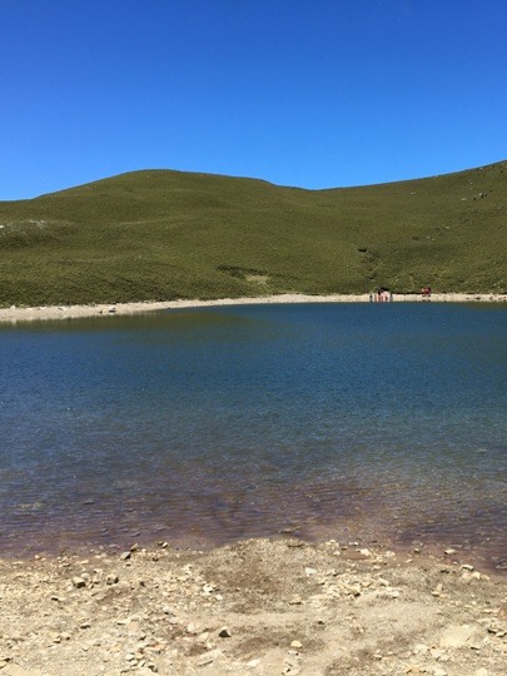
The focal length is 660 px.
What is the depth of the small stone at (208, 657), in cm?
860.9
